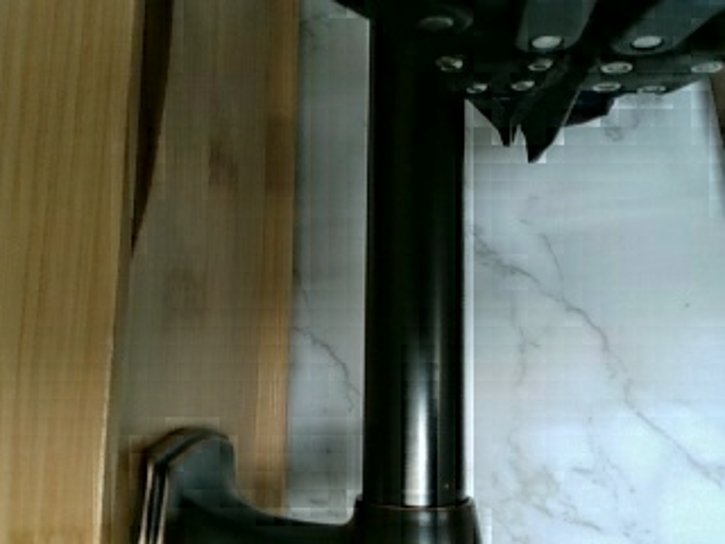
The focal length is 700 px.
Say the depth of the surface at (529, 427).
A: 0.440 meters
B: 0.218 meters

B

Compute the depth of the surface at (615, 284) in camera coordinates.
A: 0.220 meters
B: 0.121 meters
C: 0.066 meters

A

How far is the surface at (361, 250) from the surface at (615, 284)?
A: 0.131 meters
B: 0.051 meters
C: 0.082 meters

C

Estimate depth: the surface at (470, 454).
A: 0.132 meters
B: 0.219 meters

B

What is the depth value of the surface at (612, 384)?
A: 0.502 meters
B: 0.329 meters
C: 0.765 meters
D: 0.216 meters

D

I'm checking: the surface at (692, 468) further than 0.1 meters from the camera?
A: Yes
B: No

A

